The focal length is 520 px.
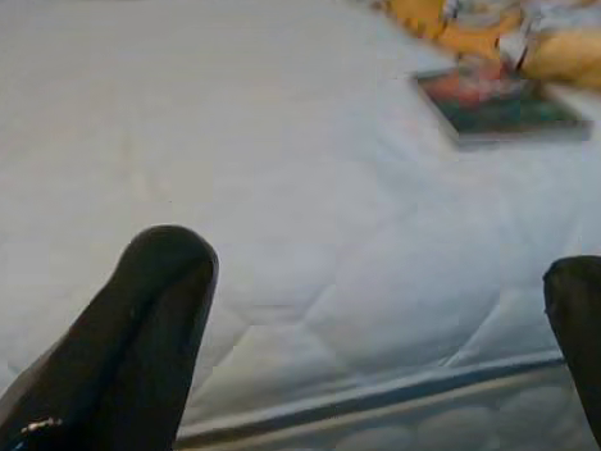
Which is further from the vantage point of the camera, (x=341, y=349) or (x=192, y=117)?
(x=192, y=117)

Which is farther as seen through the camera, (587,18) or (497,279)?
(587,18)

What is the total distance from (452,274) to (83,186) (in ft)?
1.07

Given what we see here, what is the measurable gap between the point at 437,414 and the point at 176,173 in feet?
1.01

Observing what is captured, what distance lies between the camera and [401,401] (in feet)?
1.22

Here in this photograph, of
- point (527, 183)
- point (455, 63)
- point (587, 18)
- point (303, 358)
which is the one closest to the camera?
point (303, 358)

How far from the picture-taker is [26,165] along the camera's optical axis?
515 mm

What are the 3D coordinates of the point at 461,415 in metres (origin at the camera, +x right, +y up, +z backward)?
(0.123, -0.145, -0.392)

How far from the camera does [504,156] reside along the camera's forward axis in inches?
19.22

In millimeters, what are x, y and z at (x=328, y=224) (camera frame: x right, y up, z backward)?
(23, 0, -420)

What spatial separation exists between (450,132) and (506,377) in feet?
0.83

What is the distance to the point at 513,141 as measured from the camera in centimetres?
50.7

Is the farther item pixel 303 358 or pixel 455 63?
pixel 455 63

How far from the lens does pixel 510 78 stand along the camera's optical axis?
24.50 inches

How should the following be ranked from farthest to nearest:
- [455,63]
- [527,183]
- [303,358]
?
1. [455,63]
2. [527,183]
3. [303,358]

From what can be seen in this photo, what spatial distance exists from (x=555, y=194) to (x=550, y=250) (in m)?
0.07

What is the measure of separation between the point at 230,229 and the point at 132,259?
331 millimetres

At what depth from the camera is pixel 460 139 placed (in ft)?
1.66

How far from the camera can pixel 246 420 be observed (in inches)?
14.05

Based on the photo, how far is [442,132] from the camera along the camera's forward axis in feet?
1.76

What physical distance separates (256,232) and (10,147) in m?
0.30

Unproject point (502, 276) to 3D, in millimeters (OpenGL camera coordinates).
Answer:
(153, -39, -387)

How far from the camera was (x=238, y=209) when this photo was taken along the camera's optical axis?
1.445 ft
